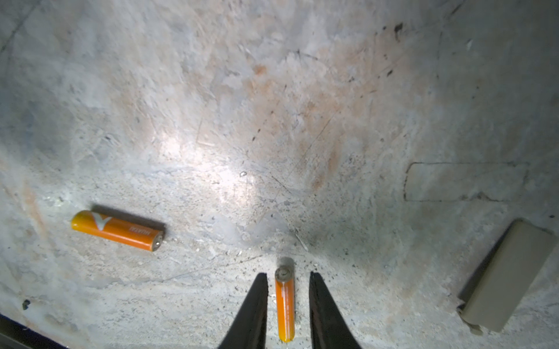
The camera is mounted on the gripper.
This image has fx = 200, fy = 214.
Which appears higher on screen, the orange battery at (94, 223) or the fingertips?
The orange battery at (94, 223)
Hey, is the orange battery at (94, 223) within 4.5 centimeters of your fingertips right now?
No
